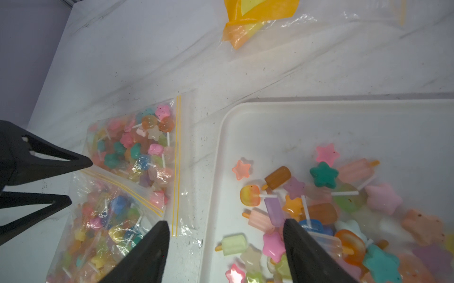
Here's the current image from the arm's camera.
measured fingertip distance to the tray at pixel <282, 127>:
13.0 centimeters.
